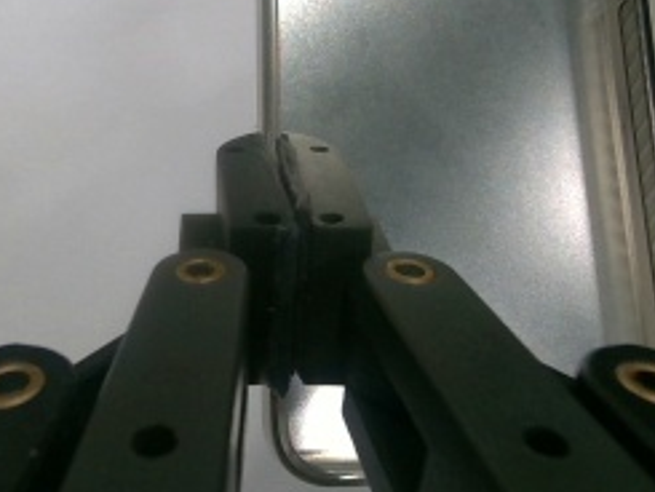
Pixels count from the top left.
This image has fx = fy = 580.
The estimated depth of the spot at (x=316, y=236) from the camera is 8.6 cm.
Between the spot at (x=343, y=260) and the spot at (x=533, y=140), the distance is 10.4 cm.
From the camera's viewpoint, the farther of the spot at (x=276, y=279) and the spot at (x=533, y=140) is the spot at (x=533, y=140).
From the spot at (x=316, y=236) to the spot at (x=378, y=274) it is 1.1 cm.
